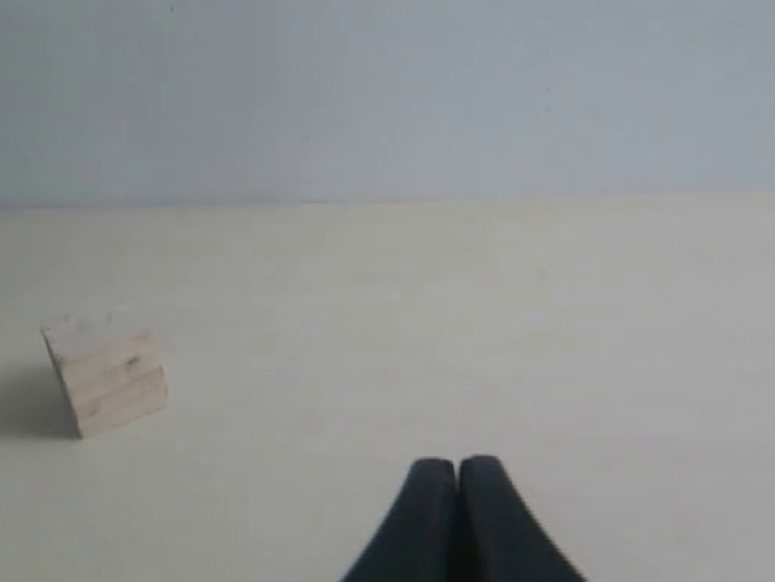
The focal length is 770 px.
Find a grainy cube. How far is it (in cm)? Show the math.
Location: (106, 374)
Edge pixels: (91, 321), (130, 421)
Size in pixels = √((130 − 91)² + (421 − 321)²) = 107 px
True size ≈ 6.0 cm
Depth = focal length × true size / size in pixels = 770 × 6.0 / 107 = 43.2 cm
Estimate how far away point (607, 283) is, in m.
0.57
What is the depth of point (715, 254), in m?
0.61
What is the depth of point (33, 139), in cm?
67.0
